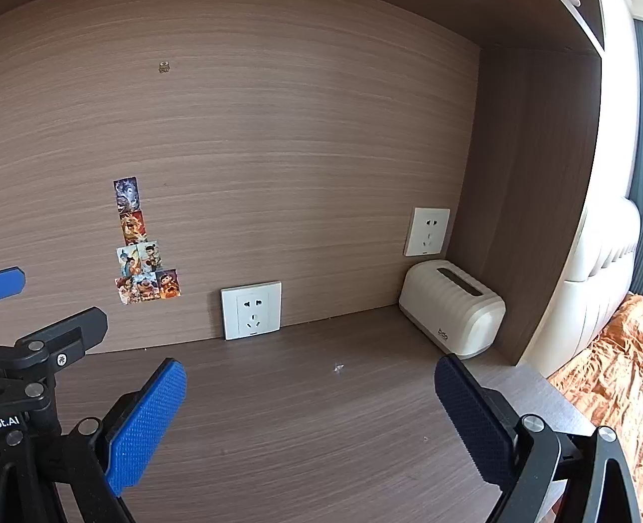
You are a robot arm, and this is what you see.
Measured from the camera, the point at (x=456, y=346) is 16.3 inches away.
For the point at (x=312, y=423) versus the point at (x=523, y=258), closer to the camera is the point at (x=312, y=423).
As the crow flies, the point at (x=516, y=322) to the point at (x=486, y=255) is 4.9 inches.
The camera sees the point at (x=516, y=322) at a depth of 16.4 inches.
